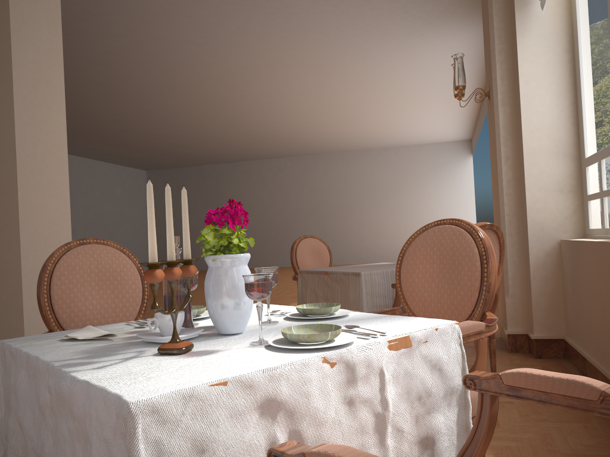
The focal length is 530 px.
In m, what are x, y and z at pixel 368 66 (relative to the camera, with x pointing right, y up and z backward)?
(1.15, 3.06, -9.61)

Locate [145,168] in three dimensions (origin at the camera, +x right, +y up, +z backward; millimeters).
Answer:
(-6093, 2535, -20199)

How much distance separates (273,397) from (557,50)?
3.55 meters

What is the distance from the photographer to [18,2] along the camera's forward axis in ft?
15.5

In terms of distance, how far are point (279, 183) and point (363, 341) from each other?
18495mm

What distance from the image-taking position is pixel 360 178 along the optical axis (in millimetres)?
18590

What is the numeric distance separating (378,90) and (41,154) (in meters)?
7.81

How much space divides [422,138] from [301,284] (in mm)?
14229

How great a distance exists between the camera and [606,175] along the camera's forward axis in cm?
299

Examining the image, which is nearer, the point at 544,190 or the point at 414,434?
the point at 414,434

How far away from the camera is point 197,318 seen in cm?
141

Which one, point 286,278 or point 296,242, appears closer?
point 296,242

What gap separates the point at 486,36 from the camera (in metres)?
4.11

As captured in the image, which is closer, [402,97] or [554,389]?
[554,389]

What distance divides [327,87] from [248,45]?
2.81 meters

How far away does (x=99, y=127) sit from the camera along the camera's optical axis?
43.1 ft

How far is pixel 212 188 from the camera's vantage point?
65.8 feet

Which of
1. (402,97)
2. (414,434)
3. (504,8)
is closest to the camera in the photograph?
(414,434)

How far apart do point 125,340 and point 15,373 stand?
0.24m

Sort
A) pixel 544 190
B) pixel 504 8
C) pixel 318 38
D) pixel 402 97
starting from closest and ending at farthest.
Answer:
pixel 544 190 < pixel 504 8 < pixel 318 38 < pixel 402 97

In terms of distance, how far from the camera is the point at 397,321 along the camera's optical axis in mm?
1237

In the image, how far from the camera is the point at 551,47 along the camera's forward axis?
3550mm
